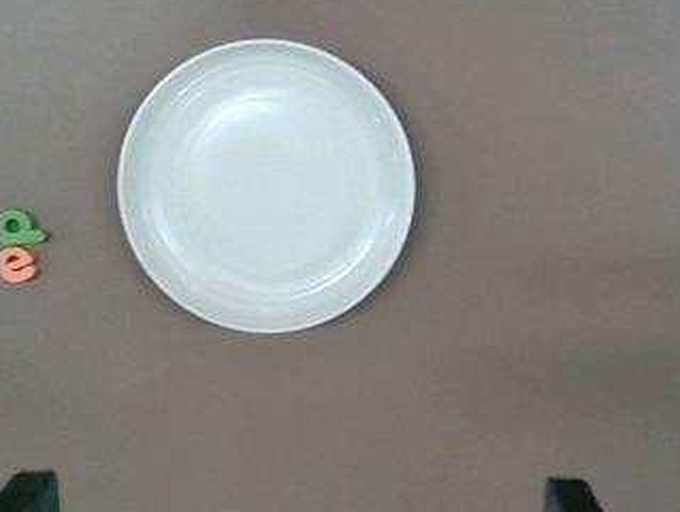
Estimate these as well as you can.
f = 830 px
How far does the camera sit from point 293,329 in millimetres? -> In camera coordinates, point 293,329 has a depth of 584 mm.
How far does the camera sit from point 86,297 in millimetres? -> In camera coordinates, point 86,297 has a depth of 600 mm.
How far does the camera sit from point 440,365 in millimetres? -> In camera coordinates, point 440,365 has a depth of 605 mm.
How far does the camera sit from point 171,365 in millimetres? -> In camera coordinates, point 171,365 has a depth of 609 mm.
